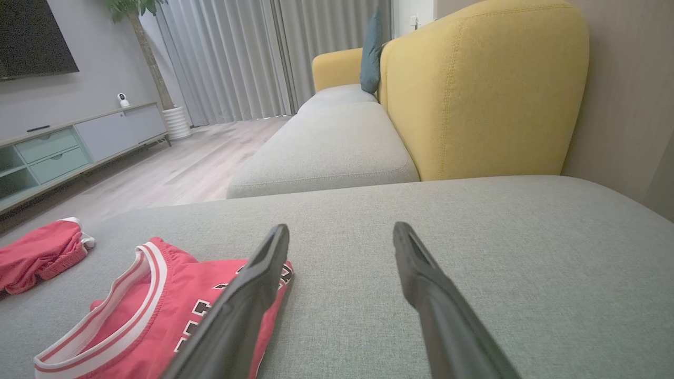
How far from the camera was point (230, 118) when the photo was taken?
12.674 ft

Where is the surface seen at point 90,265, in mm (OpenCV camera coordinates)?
(-397, 88, 402)

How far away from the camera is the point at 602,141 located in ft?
1.624

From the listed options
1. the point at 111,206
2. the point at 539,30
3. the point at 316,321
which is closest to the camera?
the point at 316,321

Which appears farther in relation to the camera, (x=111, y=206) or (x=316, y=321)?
(x=111, y=206)

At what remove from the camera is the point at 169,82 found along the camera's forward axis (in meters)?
3.480

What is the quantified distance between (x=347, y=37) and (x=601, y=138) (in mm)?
3514

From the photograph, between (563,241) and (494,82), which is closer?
(563,241)

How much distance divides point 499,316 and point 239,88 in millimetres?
4179

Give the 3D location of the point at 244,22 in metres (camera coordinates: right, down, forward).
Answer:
(-1.197, -2.415, 3.264)

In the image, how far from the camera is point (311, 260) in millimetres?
330

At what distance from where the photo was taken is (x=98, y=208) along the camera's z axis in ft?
5.383

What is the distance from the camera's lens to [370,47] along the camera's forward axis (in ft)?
5.599

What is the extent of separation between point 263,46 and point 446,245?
3938mm

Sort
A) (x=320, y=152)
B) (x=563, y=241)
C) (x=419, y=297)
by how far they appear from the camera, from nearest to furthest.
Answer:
(x=419, y=297) < (x=563, y=241) < (x=320, y=152)

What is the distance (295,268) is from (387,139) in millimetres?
658

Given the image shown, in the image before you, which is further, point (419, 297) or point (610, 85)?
point (610, 85)

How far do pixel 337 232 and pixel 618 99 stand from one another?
58.1 centimetres

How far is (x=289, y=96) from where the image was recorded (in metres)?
3.646

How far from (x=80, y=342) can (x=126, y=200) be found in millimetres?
1864

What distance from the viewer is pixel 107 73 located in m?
2.540

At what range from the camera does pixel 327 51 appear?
3382mm

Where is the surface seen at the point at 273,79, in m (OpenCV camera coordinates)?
(-0.893, -1.821, 3.580)
